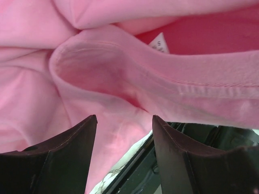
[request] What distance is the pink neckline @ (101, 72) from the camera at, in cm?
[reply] approx. 16.2 cm
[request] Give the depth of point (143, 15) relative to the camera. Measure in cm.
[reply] approx. 10.6 cm
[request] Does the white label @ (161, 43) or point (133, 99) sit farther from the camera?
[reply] point (133, 99)
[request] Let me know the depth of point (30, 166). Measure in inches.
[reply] approx. 2.1 in
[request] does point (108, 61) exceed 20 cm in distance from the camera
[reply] no
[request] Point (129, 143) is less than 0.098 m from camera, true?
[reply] no
